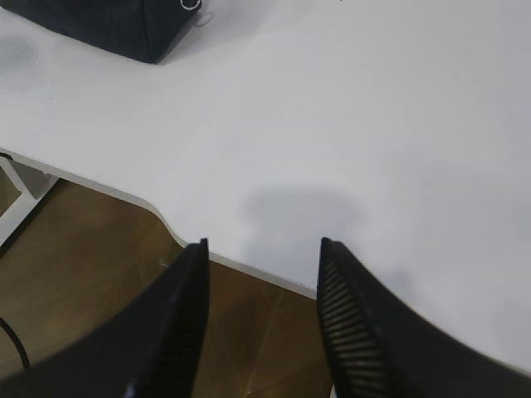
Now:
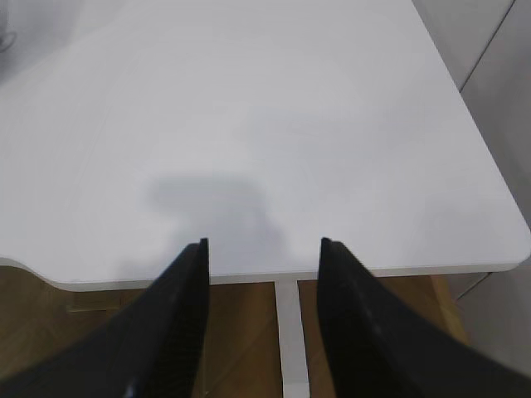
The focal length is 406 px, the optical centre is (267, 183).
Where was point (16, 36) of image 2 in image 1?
[212, 16]
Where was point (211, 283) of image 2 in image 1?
[307, 295]
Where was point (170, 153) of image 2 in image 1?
[307, 160]
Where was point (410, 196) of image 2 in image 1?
out of view
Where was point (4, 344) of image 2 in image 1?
[102, 270]
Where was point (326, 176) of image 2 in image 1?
[458, 235]
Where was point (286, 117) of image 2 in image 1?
[433, 161]
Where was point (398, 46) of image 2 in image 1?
out of view
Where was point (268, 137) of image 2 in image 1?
[408, 175]
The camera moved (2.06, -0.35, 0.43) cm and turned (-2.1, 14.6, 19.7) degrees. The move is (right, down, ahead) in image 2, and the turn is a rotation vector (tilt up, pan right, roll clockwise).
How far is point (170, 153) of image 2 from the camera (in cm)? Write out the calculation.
In image 1: (307, 160)
Lens distortion: small
Without the rotation = (307, 160) rotated by (2.1, -14.6, -19.7) degrees = (192, 150)
Parallax in x = 192 − 170 = 22 px
Pixels from centre = 192 − 267 = -75 px
Depth = (focal length × move right − pixels from centre × move ahead) ÷ parallax = (406 × 2.06 − (-75) × 0.43) ÷ 22 = (836.36 − (-32.25)) ÷ 22 = 868.61 ÷ 22 = 39.5 cm
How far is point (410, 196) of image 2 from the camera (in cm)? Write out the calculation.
In image 1: out of view, so can't triangulate
Depth ≈ 38.3 cm
